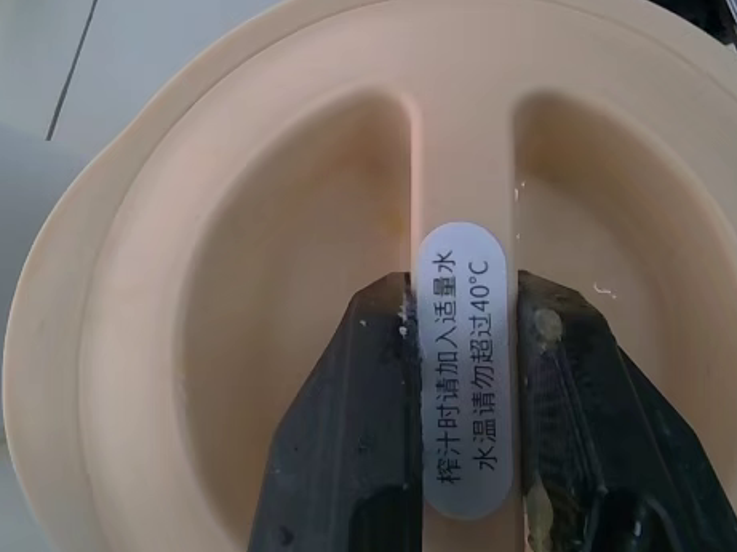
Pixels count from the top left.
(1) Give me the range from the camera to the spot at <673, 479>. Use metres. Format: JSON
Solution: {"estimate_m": 0.060}
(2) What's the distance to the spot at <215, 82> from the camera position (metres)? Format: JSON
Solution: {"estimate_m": 0.107}
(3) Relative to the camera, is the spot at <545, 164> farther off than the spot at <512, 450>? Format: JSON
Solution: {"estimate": true}
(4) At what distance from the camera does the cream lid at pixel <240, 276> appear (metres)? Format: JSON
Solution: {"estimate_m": 0.106}
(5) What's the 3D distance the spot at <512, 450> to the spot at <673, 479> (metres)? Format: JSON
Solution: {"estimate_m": 0.027}
